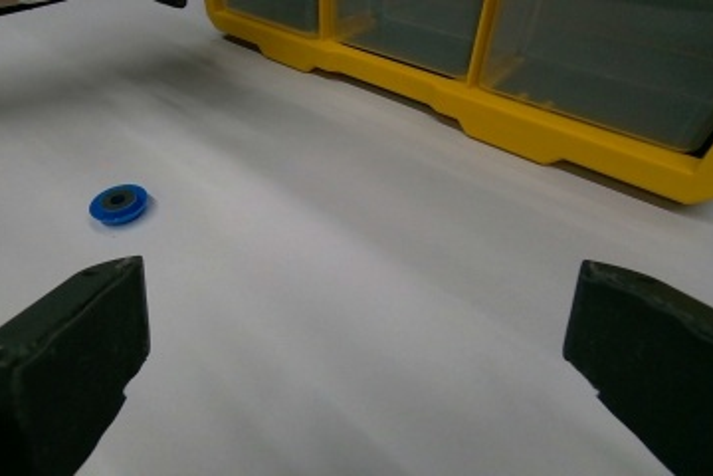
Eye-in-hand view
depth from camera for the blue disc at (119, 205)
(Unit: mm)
The depth is 222 mm.
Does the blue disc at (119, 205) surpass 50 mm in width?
No
